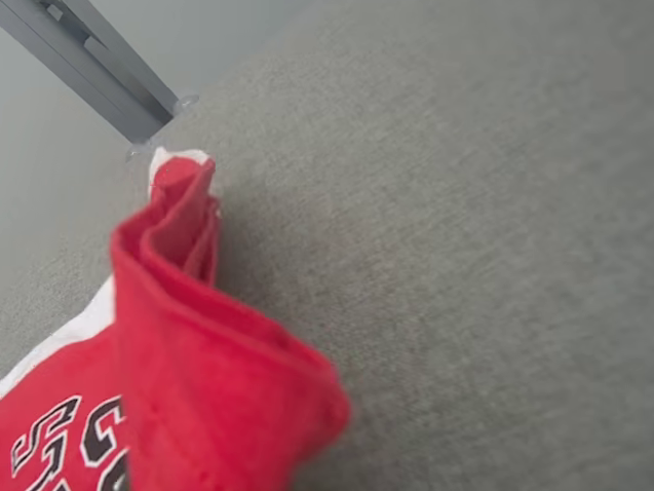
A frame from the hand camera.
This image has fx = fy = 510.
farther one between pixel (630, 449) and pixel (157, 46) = Pixel (157, 46).
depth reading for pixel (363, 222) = 143 mm.
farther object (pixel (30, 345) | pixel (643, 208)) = Pixel (30, 345).
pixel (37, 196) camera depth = 556 mm.
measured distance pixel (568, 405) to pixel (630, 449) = 11 mm.
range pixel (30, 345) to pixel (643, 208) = 217 mm.
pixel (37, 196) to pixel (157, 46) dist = 223 mm.
